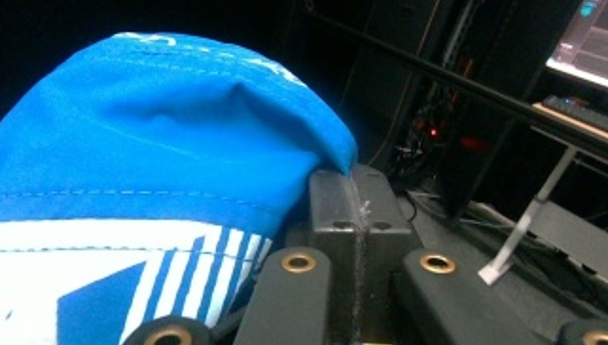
What depth would a depth sensor at the camera report for the spot at (220,21) (m)? Just the number.
1.45
What depth would a depth sensor at the camera report for the spot at (603,315) (m)? Just the number.
1.67
Work out which of the spot at (440,95) and the spot at (364,319) is closer to the camera.
spot at (364,319)
Is the spot at (25,321) in front of the spot at (131,8), as seen from the camera? (yes/no)
yes
What's the camera depth reading for the spot at (584,107) (m)? Just the number.
1.38
Any idea how far the spot at (440,95) is from the spot at (220,21) (m)? Just the number.
1.14
Distance of the spot at (603,315) relative to the spot at (25,321) (m)? Just the number.
2.12
How far do you reckon the spot at (364,319) is from the spot at (584,107) (m)? Just the number.
1.62
